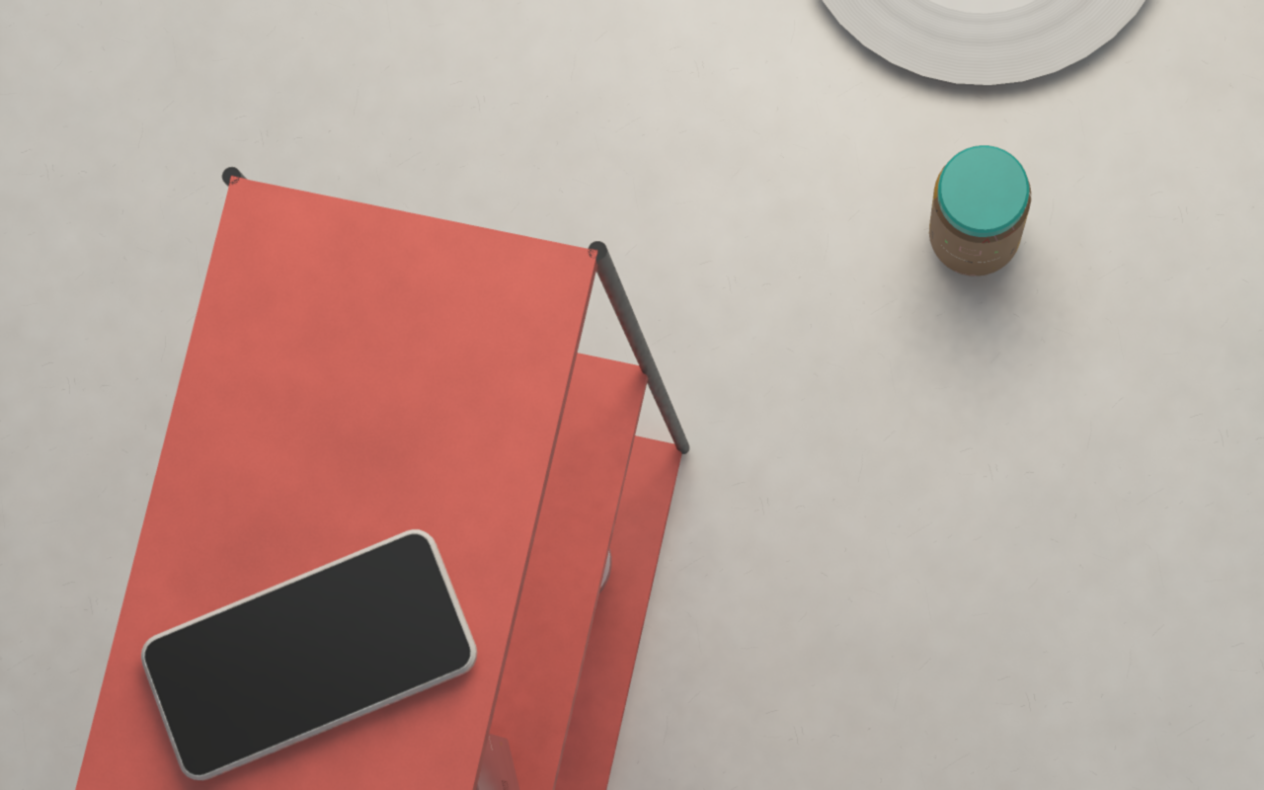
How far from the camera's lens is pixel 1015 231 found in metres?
1.695

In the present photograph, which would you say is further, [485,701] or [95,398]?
[95,398]

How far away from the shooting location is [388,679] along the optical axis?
1158 mm

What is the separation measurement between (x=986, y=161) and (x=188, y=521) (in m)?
0.691

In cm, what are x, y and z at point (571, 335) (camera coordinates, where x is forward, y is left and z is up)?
(118.6, 2.8, 2.7)

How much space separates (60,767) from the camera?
179.5cm

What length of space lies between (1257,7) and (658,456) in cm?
52.6

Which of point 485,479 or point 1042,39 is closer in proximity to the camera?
point 485,479

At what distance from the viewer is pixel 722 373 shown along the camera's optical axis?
5.912ft

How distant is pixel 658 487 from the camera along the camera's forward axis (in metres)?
1.781

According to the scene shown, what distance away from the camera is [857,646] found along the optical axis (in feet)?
5.783

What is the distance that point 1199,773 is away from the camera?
1.729 m

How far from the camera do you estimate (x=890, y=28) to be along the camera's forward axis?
1.820 meters

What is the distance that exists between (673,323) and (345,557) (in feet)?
2.203

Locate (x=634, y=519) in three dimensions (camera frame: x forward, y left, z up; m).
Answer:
(1.779, -0.002, -0.086)

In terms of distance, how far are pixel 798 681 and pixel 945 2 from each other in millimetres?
490
